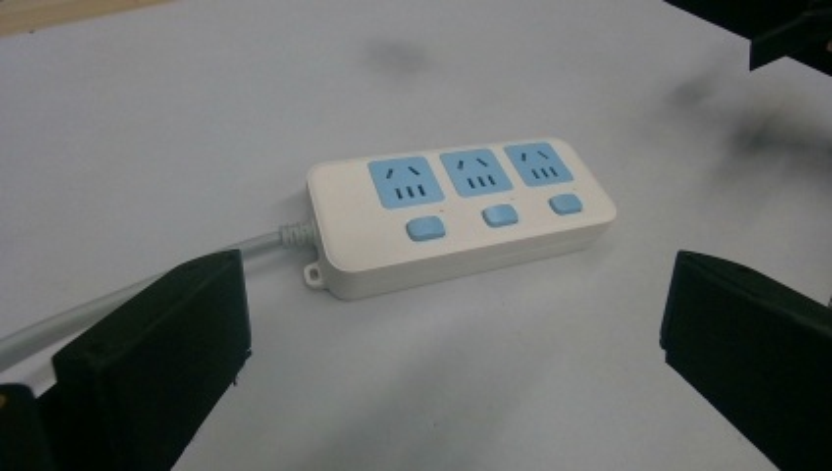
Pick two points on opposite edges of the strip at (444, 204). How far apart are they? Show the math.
Physical size ~ 7.5 cm
Edges: (434, 149), (459, 275)
Size in pixels = sqrt((459 - 434)**2 + (275 - 149)**2) = 128 px
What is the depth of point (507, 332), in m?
0.218
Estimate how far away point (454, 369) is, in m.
0.202
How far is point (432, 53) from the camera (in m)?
0.366
